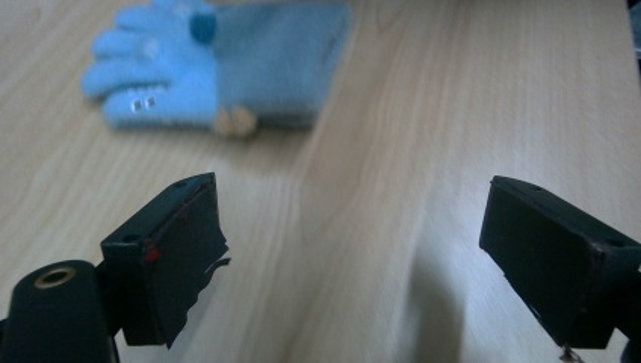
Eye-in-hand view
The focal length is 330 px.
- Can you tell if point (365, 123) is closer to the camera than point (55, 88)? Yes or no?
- yes
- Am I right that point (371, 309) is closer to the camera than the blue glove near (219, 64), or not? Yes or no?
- yes
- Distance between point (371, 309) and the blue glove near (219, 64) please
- 124 mm
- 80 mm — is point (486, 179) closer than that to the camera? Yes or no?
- no
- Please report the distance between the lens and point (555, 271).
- 70 mm
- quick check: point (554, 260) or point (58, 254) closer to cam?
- point (554, 260)
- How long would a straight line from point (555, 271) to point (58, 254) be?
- 168 mm
